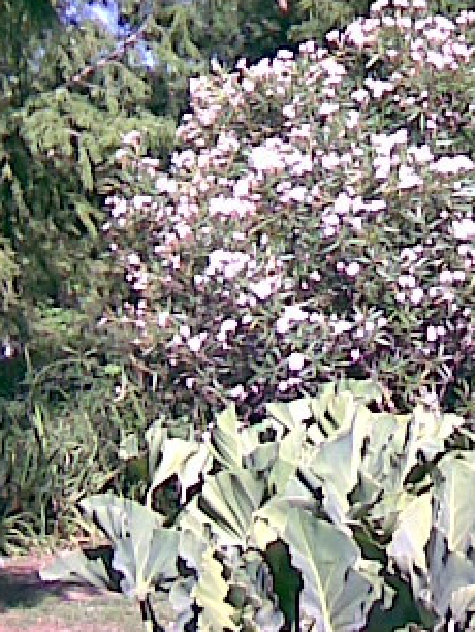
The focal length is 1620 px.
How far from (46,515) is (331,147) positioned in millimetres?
2937

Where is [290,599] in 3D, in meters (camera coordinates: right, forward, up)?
(0.13, 4.02, -0.70)

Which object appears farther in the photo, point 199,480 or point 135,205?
point 135,205

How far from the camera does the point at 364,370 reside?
9035 mm

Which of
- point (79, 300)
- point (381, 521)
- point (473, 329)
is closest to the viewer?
point (381, 521)

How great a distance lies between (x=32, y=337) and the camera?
1089 cm

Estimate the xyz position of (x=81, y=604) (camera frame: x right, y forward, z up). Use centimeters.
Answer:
(-77, 813, -142)

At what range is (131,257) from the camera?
32.5 ft

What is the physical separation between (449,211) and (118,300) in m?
2.60

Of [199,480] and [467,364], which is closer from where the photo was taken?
[199,480]

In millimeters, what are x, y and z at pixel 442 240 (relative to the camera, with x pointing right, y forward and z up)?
(1133, 8900, 415)

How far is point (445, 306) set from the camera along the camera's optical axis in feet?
29.2

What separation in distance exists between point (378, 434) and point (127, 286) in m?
5.93

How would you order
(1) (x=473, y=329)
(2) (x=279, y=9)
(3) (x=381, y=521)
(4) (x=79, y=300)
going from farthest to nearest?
(2) (x=279, y=9) > (4) (x=79, y=300) > (1) (x=473, y=329) > (3) (x=381, y=521)

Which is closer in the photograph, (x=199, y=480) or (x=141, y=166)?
(x=199, y=480)

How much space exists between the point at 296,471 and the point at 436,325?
4.79 metres

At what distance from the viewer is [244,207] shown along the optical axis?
8972 millimetres

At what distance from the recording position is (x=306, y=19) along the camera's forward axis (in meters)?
12.1

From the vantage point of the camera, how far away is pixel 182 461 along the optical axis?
15.2ft

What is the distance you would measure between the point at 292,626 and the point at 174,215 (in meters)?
5.71

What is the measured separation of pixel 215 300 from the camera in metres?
9.20

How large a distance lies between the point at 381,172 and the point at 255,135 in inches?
55.7

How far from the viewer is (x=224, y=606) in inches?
157
